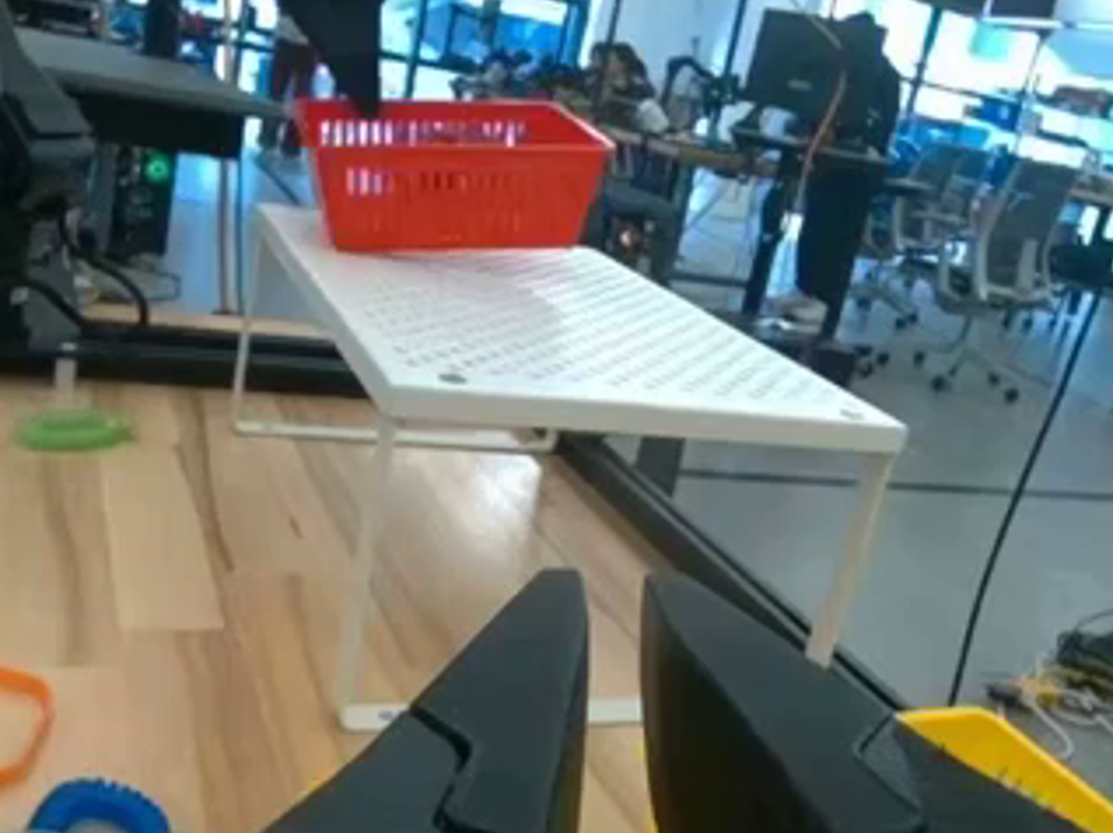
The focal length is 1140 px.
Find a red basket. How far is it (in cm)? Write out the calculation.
Pixel: (449, 173)
Edge pixels: (316, 175), (600, 175)
Apparent size = 600 - 316 = 284 px
Physical size ≈ 15.4 cm
Distance = focal length · physical size / apparent size = 1140 · 15.4 / 284 = 61.8 cm
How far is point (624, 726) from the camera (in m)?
0.464
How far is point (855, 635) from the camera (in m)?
2.627
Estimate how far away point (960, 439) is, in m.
3.858
